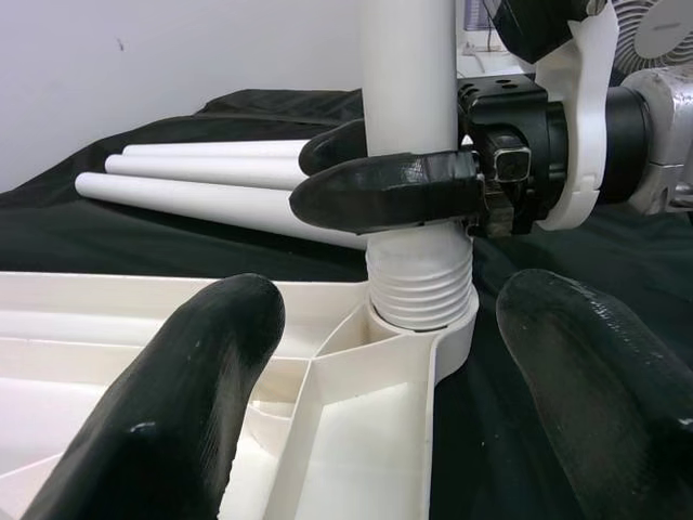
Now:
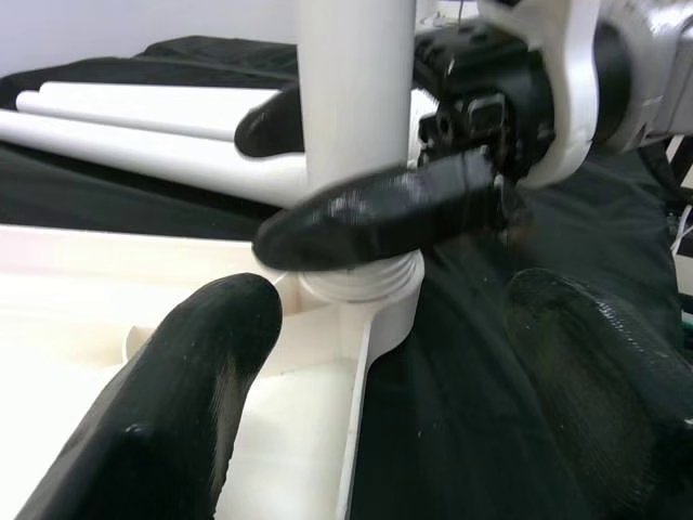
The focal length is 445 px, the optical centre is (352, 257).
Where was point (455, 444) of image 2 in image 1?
[518, 452]
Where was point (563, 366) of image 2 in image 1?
on the gripper
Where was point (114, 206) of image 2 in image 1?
[197, 253]
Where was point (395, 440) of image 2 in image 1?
[464, 449]
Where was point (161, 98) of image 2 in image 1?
[228, 153]
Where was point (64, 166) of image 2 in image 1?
[150, 219]
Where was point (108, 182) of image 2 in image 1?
[190, 231]
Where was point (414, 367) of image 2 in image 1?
[475, 385]
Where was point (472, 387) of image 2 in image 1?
[530, 401]
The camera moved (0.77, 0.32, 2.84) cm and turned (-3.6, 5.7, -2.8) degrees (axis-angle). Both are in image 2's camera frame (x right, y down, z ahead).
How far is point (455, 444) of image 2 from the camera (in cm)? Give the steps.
Same point in image 1: (518, 452)
Lens distortion: small
Without the rotation = (518, 452) rotated by (3.6, -5.7, 2.8) degrees = (457, 421)
Shift in y = 421 − 444 = -23 px
Pixels from centre = 421 − 257 = 164 px
Depth = (focal length × move down − pixels from centre × move ahead) ÷ shift = (445 × 0.32 − 164 × 2.84) ÷ (-23) = (142.4 − 465.76) ÷ (-23) = -323.36 ÷ (-23) = 14.1 cm
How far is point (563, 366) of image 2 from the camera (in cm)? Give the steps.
Same point in image 1: it moves with the camera, so can't triangulate
Estimated depth ≈ 7.5 cm
